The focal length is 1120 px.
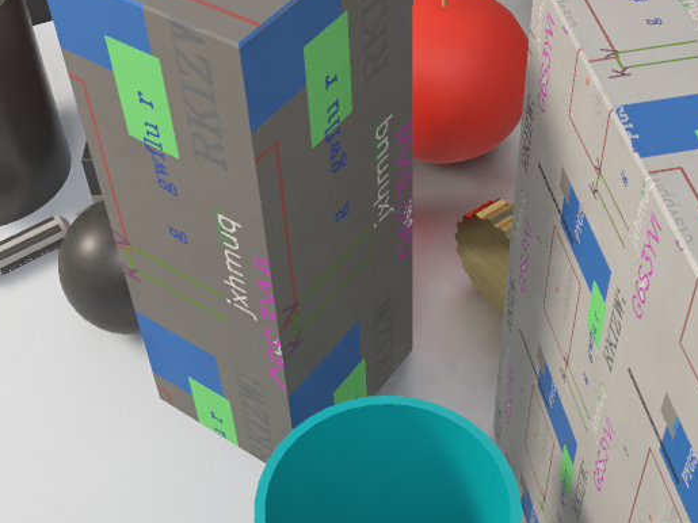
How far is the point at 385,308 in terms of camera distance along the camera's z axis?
1.345 ft

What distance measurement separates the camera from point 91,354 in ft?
1.509

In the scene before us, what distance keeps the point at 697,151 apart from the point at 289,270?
140 millimetres

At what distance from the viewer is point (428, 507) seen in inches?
13.90

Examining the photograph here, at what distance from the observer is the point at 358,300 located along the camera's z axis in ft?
1.268

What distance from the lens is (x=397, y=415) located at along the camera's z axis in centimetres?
33.0

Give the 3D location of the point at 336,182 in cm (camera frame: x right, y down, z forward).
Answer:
(-0.4, -2.4, 33.7)

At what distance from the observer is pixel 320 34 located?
29.5cm

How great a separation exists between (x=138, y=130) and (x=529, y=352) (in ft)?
0.449

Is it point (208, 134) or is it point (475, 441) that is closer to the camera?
point (208, 134)

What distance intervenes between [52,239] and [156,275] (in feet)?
0.457

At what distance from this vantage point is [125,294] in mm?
427

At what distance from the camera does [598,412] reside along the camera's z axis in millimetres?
285

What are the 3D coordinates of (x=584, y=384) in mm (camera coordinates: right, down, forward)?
(62, 32, 293)

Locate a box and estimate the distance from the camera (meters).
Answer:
(251, 163), 0.295 meters

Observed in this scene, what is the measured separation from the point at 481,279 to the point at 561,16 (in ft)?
0.684
